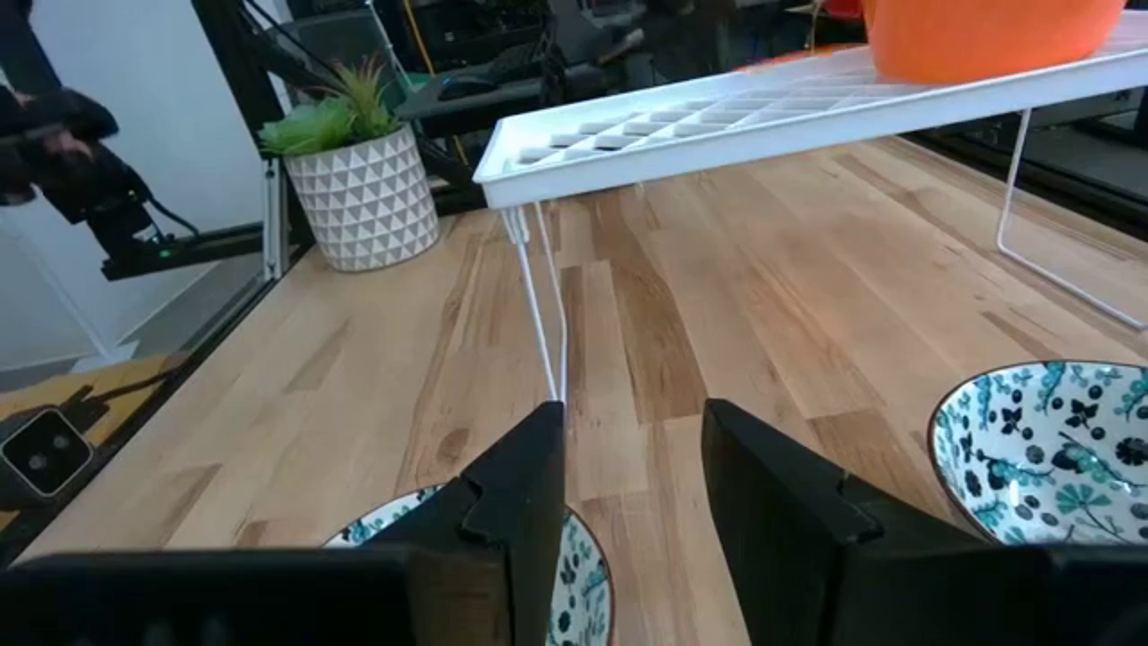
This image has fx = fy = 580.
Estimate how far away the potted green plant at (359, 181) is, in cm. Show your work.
Real size ≈ 17.9 cm
Opposite edges: (319, 102), (401, 261)
Apparent size = sqrt((401 - 319)^2 + (261 - 102)^2) = 179 px
Distance from the camera = focal length * real size / apparent size = 580 * 17.9 / 179 = 58.0 cm
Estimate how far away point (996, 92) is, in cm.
24.3
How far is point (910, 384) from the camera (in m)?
0.316
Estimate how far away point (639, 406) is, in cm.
34.5
